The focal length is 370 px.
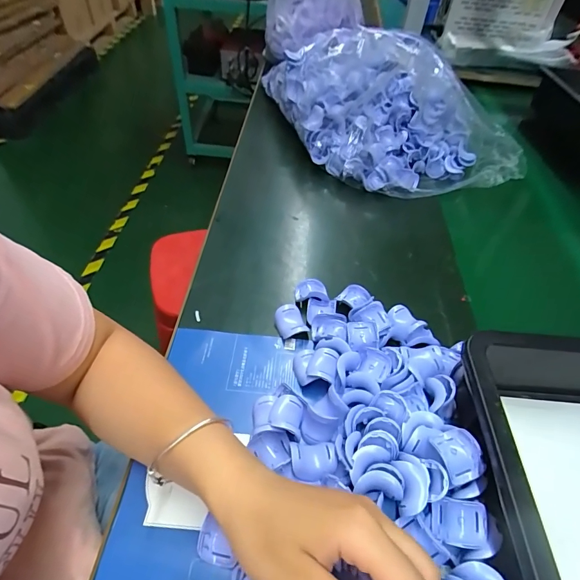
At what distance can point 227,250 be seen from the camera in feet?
1.594

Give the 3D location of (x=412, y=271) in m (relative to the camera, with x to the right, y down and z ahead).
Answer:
(0.155, -0.022, 0.473)

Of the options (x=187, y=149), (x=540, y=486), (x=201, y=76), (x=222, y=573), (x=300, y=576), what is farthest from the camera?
(x=187, y=149)

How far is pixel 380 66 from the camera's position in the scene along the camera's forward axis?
62.9 centimetres

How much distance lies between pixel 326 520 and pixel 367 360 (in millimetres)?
195

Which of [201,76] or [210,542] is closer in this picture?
[210,542]

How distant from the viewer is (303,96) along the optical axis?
2.102 feet

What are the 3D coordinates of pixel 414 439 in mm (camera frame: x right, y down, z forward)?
(101, 122, 292)

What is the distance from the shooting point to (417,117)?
640 mm

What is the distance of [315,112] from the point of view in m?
0.610

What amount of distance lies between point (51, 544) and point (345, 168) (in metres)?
0.567

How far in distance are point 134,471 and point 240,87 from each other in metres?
1.753

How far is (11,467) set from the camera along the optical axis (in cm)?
20.2

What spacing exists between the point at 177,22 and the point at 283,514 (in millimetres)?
2019

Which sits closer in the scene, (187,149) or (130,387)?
(130,387)

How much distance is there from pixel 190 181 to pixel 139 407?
1782 mm

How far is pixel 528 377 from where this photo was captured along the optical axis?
0.343 metres

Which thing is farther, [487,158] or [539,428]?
[487,158]

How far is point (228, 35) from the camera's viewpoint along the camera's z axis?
1.699 meters

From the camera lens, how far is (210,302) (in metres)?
0.424

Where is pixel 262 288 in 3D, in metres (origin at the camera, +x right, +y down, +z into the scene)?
(-0.033, -0.001, 0.446)

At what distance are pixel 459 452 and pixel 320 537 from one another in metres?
0.154

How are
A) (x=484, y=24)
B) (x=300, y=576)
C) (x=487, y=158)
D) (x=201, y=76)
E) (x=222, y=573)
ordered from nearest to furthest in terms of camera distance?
(x=300, y=576) < (x=222, y=573) < (x=487, y=158) < (x=484, y=24) < (x=201, y=76)
